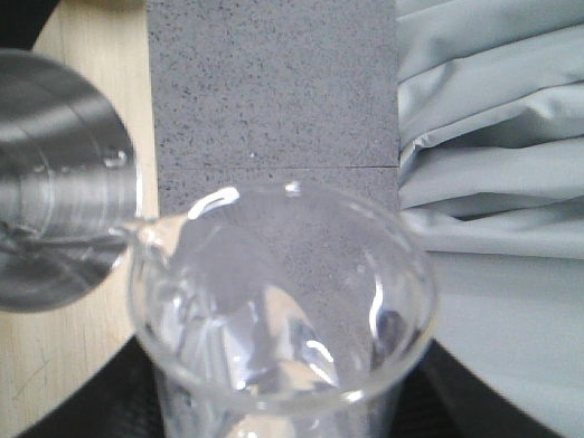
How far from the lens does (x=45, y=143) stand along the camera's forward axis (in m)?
0.116

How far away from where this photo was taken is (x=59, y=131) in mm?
114

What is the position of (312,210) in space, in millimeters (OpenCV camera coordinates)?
(7, -3, 187)

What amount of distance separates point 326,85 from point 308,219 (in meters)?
0.287

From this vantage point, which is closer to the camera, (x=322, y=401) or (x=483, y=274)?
(x=322, y=401)

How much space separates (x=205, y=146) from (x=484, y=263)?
1.094 ft

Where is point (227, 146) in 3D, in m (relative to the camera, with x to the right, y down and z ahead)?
(-0.042, -0.047, 0.354)

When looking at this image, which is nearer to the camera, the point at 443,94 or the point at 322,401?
the point at 322,401

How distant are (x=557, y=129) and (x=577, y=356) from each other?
20.3 centimetres

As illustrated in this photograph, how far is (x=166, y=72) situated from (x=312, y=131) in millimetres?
151

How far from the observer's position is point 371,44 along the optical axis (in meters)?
0.508

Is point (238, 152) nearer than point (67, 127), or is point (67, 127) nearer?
point (67, 127)

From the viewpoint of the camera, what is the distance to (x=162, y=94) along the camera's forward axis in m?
0.310

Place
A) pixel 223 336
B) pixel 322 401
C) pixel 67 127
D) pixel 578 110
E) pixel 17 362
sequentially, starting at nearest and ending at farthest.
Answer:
pixel 322 401, pixel 67 127, pixel 223 336, pixel 17 362, pixel 578 110

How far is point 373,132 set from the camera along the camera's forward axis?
512 millimetres

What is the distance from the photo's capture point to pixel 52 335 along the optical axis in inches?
9.46

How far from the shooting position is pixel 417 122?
0.542m

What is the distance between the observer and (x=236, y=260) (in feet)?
0.452

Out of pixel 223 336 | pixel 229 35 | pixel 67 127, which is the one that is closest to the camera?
pixel 67 127

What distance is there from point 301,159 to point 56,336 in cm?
23.3

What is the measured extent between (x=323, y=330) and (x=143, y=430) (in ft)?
0.202

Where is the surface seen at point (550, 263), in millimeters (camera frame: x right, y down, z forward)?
(239, 41, 515)

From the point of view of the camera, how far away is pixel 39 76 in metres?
0.104
